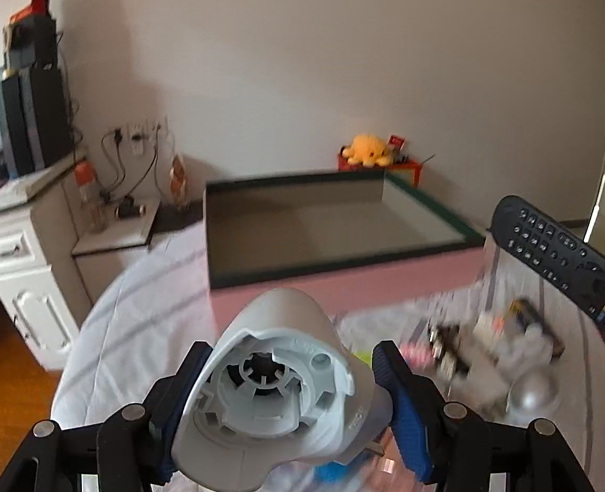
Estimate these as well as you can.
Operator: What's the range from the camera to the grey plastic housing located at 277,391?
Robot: That's 0.091 metres.
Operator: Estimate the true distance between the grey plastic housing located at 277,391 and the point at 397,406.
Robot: I get 0.036 metres.
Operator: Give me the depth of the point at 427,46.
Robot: Maybe 1.265 metres.
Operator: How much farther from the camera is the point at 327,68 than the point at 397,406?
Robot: 1.142 metres behind.
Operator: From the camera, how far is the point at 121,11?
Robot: It's 0.881 metres away.
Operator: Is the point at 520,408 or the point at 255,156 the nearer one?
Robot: It's the point at 520,408.
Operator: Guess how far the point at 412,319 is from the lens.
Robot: Maybe 0.279 metres.
